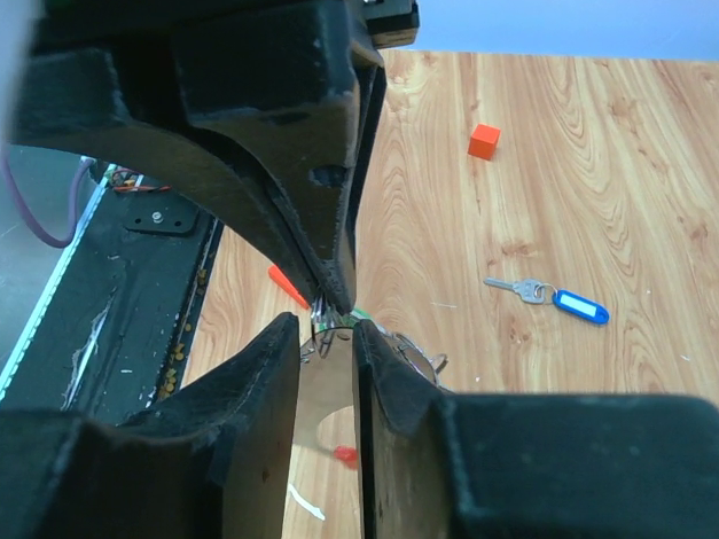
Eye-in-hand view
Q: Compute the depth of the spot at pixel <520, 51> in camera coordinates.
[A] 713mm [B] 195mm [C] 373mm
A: [A] 713mm
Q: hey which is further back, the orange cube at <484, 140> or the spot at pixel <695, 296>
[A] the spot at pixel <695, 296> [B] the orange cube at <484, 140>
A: [B] the orange cube at <484, 140>
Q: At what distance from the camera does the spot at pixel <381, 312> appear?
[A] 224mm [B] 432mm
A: [B] 432mm
